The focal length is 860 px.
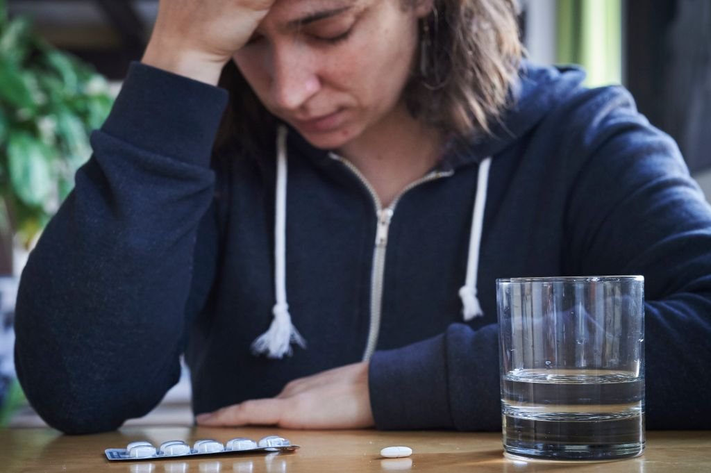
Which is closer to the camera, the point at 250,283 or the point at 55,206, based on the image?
the point at 250,283

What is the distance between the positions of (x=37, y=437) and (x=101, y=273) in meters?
0.18

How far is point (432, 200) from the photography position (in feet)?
3.83

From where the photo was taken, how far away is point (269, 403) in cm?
88

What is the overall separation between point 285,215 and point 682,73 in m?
1.27

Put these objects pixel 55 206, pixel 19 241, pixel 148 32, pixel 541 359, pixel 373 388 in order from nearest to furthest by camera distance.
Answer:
pixel 541 359 → pixel 373 388 → pixel 19 241 → pixel 55 206 → pixel 148 32

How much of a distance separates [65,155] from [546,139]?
210 centimetres

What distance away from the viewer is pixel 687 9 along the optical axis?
79.7 inches

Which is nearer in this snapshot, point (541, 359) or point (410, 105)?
point (541, 359)

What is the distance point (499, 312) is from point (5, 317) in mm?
1784

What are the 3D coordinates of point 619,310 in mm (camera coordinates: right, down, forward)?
(175, 49, 569)

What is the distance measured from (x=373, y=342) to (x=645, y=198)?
1.27ft

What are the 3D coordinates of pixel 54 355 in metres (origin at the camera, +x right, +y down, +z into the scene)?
(-0.33, 0.13, 0.93)

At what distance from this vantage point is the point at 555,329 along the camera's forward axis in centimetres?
56

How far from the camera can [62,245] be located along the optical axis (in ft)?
3.03

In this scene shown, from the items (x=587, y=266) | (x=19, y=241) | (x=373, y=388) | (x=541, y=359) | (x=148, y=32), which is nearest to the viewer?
(x=541, y=359)

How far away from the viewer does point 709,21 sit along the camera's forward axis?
188 centimetres

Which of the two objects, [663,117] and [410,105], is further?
[663,117]

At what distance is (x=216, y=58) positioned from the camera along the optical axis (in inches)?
39.4

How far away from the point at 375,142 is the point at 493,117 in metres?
0.18

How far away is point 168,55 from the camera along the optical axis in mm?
985

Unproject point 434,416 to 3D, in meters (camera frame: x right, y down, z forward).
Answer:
(0.07, 0.17, 0.80)

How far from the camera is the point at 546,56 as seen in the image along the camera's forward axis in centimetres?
356
